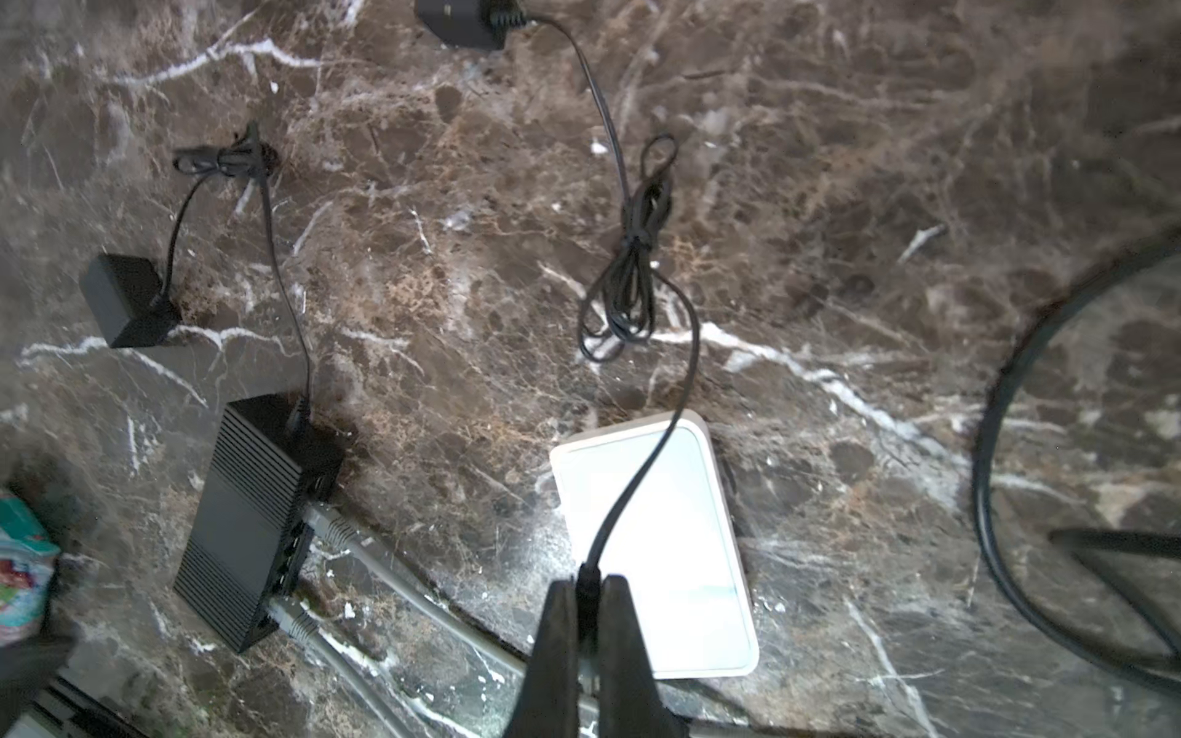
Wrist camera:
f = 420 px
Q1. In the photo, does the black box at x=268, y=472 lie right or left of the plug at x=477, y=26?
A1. left

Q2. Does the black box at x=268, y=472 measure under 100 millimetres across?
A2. yep

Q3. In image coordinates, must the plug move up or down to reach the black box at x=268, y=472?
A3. down

